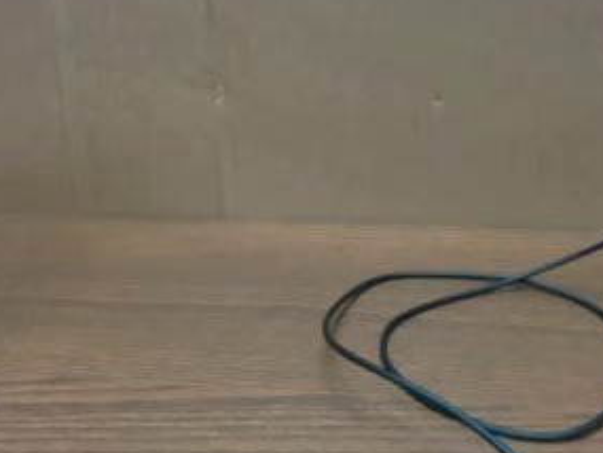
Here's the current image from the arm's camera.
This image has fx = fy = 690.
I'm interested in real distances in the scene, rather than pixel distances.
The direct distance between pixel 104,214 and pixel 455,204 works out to 336mm.
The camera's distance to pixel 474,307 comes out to 494mm.
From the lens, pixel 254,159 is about 630mm away.
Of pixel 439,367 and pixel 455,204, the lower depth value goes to pixel 439,367.
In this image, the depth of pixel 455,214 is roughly 620mm.
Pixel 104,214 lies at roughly 675mm from the camera.
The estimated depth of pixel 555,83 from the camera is 563mm.
